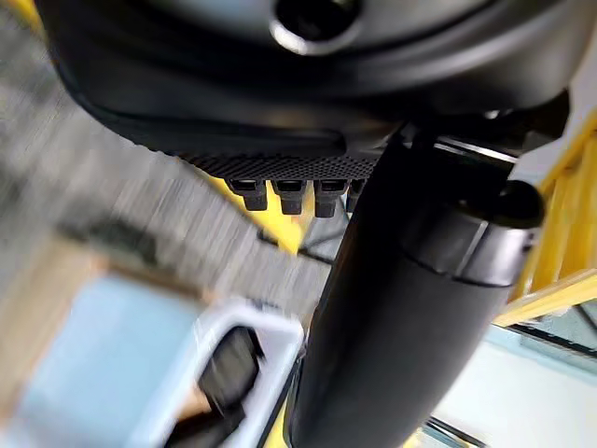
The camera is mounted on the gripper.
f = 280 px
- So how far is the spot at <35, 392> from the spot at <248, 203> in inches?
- 24.7 inches
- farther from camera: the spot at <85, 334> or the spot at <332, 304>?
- the spot at <85, 334>
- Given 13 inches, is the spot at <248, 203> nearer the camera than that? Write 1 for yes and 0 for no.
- 1
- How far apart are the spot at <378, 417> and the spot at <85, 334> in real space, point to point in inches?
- 23.9 inches
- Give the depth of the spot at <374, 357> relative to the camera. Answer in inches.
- 2.7 inches
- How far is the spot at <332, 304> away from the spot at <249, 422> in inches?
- 31.1 inches
